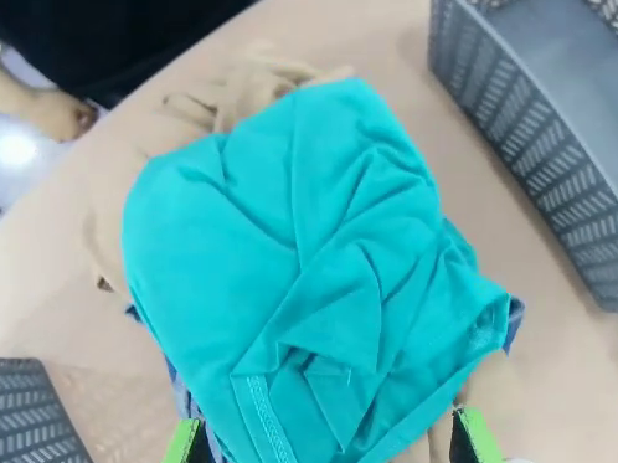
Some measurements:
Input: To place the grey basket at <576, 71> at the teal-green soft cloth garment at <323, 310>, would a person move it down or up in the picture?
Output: Down.
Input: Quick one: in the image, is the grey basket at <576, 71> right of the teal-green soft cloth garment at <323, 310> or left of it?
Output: Right.
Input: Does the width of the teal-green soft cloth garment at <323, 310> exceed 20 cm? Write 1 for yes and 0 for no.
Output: 0
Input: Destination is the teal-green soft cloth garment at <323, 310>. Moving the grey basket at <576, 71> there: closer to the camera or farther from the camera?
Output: Closer.
